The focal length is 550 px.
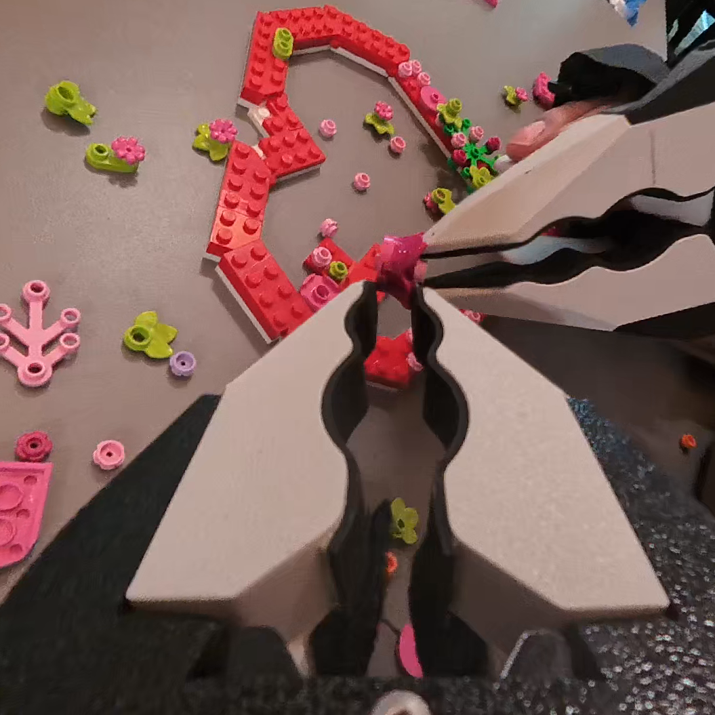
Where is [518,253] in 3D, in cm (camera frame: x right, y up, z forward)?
(5.4, 3.3, 17.4)

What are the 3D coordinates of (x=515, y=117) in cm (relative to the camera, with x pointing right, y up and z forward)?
(10.0, 14.8, 33.0)

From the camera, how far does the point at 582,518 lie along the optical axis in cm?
7.2

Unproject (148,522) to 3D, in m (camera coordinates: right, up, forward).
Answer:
(-0.027, -0.022, 0.075)

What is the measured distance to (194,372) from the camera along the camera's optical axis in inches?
6.89

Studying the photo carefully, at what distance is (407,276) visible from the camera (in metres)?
0.14

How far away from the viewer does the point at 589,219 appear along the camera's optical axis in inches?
5.72

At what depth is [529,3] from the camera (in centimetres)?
40.8

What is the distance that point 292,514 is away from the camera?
2.97 inches

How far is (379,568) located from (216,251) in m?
0.12

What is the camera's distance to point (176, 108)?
0.690ft

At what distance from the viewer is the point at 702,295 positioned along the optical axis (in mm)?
170

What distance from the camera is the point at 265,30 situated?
0.773ft
